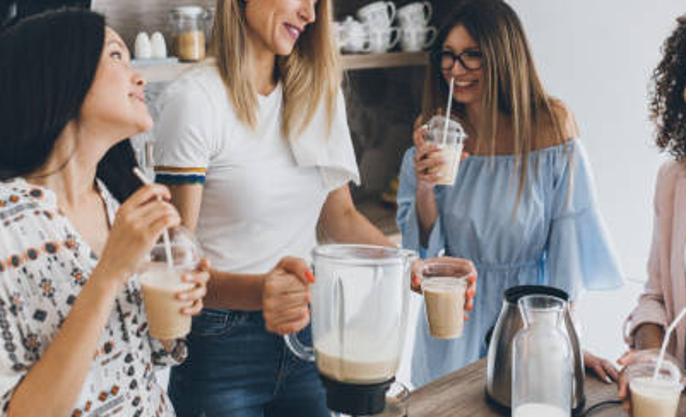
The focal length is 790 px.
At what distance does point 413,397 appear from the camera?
1.42 m

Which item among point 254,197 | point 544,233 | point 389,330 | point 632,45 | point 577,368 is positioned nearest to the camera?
point 389,330

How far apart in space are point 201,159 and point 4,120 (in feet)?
1.43

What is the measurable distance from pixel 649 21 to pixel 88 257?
2027 mm

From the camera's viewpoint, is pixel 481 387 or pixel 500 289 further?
pixel 500 289

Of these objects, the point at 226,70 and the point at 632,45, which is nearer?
the point at 226,70

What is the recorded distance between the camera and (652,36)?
2.54 m

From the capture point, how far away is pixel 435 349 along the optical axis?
2.15 m

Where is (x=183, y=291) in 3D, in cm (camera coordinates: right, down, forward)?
(-23, 12, 114)

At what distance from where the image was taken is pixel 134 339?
1272 millimetres

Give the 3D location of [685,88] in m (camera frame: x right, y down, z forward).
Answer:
(0.79, -0.28, 1.84)

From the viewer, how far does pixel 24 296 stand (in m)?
1.12

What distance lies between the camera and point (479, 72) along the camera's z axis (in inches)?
78.8

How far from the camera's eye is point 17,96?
3.78 ft

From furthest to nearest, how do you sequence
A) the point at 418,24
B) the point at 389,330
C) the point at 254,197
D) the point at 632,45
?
the point at 418,24 → the point at 632,45 → the point at 254,197 → the point at 389,330

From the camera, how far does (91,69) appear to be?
46.7 inches

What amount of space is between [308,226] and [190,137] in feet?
1.13

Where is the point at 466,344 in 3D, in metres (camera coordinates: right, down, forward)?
(0.32, 0.35, 2.10)

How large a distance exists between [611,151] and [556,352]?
1.65 m

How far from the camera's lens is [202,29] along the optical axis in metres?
2.84

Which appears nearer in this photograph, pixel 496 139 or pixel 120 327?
pixel 120 327

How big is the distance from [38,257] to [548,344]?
757 millimetres

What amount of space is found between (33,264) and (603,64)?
2.10 meters
